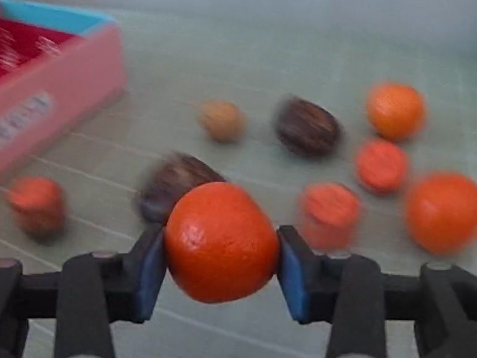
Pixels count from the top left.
I need the width of the tangerine near (220, 240). Give it in centimetres. Answer: 2.9 cm.
Say the depth of the tangerine near (220, 240). Give it in centimetres. Answer: 11.1 cm.
So how far away from us is the shallow colourful box in this picture? Give it in centimetres. Answer: 27.2 cm.
